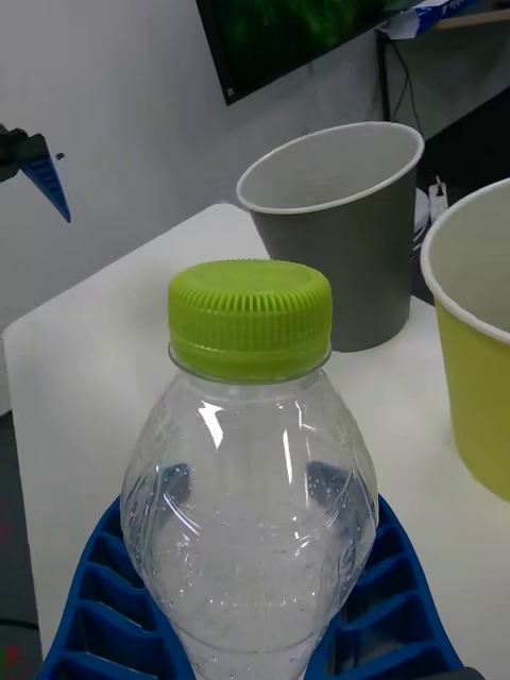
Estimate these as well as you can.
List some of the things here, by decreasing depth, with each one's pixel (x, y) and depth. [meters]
black monitor: [253, 44]; 1.424 m
gray paper cup: [339, 202]; 0.391 m
yellow paper cup: [465, 255]; 0.342 m

